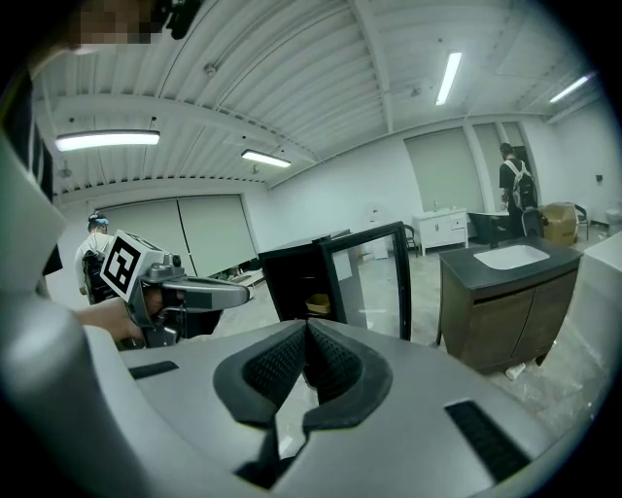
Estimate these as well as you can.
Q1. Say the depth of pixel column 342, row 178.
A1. 3446 mm

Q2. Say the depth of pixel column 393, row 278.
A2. 604 mm

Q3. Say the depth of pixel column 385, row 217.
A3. 3184 mm

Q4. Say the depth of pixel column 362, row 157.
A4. 3123 mm

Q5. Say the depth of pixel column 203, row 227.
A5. 3128 mm

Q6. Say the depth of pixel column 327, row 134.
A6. 2715 mm

